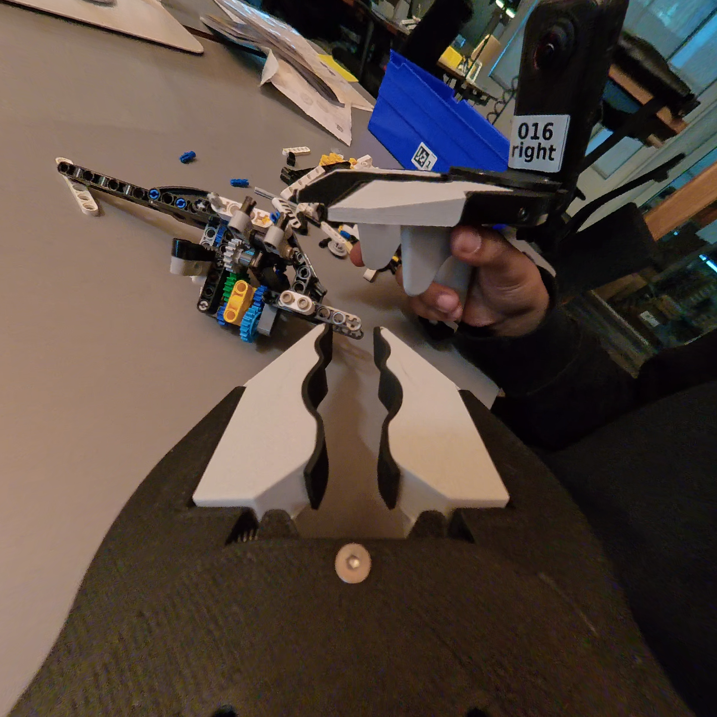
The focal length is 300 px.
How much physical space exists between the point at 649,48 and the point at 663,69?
0.108 metres

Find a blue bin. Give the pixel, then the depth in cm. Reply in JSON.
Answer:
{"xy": [434, 117], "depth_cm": 44.7}

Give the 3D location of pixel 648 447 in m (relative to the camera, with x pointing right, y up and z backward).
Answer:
(0.191, -0.058, -0.198)

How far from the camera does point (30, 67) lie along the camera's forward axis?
222mm

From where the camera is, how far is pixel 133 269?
0.174m

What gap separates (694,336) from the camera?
11.865 feet

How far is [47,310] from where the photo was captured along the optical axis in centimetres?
14.2

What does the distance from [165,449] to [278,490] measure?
9.8cm

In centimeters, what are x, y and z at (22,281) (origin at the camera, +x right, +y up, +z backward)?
(-16.0, 3.7, -14.3)

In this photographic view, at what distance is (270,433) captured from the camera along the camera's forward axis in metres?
0.079

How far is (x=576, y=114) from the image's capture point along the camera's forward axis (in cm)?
17.0

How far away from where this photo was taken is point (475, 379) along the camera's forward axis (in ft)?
0.915

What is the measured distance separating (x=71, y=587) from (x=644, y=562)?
0.865 ft

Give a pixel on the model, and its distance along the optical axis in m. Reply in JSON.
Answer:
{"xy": [248, 263], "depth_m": 0.148}

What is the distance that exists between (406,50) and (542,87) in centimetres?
240.5

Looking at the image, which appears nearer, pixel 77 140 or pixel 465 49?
pixel 77 140

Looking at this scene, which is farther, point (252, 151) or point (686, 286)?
point (686, 286)

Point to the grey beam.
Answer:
(337, 318)

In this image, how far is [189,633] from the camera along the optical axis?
43 millimetres

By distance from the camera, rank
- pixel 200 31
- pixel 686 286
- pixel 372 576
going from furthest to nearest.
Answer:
pixel 686 286
pixel 200 31
pixel 372 576
